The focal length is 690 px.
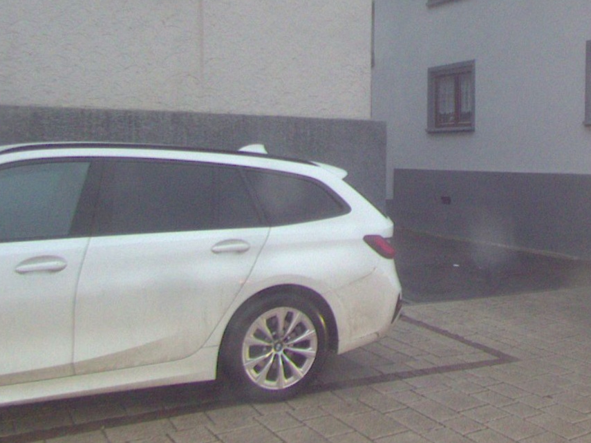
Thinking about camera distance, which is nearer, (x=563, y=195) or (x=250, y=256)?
(x=250, y=256)

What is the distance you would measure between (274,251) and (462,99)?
11.4 m

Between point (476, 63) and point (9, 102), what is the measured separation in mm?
10285

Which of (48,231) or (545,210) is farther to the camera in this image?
(545,210)

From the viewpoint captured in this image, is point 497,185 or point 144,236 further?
point 497,185

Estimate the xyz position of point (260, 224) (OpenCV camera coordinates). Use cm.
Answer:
(-19, 2, 413)

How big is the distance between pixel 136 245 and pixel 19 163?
704mm

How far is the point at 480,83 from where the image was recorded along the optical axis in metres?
13.6

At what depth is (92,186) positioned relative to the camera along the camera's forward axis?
381cm

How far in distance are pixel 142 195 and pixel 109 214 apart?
196 millimetres

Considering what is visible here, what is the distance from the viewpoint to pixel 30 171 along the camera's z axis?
377cm

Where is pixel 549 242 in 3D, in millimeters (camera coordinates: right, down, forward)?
(4642, 391, 12058)

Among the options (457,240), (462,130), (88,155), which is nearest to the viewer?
(88,155)

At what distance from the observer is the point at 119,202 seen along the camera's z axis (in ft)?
12.6

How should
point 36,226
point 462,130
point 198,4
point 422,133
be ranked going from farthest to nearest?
point 422,133, point 462,130, point 198,4, point 36,226

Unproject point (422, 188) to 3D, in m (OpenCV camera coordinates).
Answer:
(2.93, -0.72, 15.47)

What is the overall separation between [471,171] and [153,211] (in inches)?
432

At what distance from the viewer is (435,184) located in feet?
49.4

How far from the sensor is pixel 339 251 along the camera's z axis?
169 inches

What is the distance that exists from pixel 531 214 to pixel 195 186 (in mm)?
9745

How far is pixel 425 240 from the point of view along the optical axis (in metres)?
12.9

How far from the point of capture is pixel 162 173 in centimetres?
402

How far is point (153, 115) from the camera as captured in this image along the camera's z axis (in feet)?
19.3
